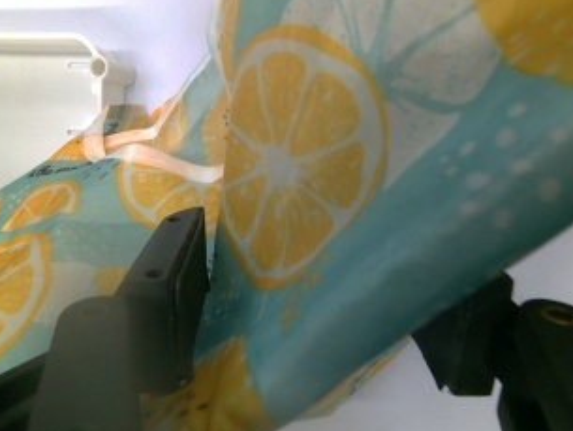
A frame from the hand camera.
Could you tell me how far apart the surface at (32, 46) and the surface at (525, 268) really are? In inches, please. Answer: About 15.8 inches.
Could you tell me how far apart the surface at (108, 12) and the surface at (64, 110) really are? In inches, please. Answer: About 3.5 inches.
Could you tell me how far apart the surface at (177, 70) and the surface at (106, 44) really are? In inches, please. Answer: About 2.7 inches.
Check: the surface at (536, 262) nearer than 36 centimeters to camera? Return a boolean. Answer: True
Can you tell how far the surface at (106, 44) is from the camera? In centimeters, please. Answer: About 32.1 centimeters.
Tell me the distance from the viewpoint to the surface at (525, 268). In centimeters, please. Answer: About 27.9 centimeters.
